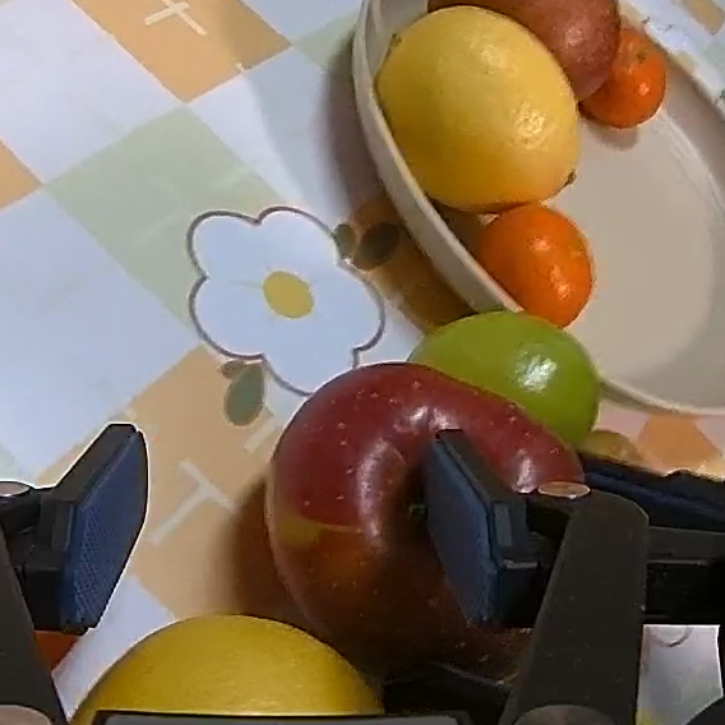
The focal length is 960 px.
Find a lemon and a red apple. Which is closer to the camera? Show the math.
Lemon: at (476, 101), depth ~ 25.3 cm
Red apple: at (363, 573), depth ~ 14.9 cm
Comparison: 14.9 < 25.3
Answer: red apple
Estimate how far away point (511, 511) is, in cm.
11.3
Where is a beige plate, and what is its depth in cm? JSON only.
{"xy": [696, 314], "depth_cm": 32.0}
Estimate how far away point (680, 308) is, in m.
0.319
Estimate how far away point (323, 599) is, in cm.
15.1
